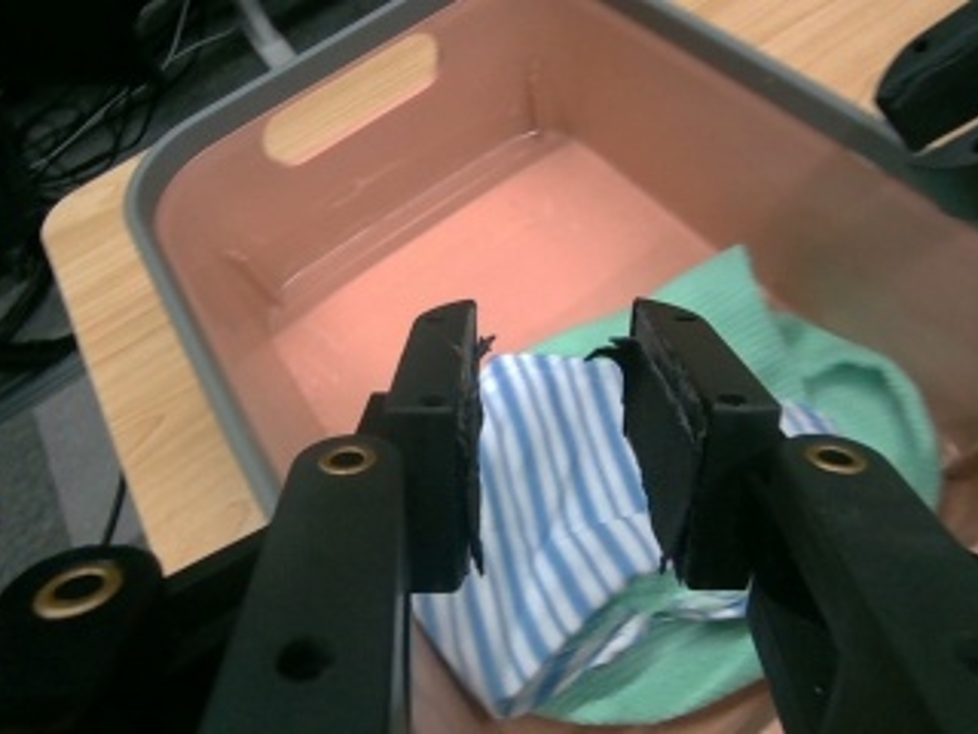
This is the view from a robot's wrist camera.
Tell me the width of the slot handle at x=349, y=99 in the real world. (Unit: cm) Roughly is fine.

2 cm

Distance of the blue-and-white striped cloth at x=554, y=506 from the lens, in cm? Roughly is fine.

20 cm

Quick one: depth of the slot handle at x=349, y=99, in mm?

271 mm

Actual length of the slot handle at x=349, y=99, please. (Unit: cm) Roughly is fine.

9 cm

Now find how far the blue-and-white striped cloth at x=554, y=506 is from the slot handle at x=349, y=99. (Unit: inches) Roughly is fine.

7 in

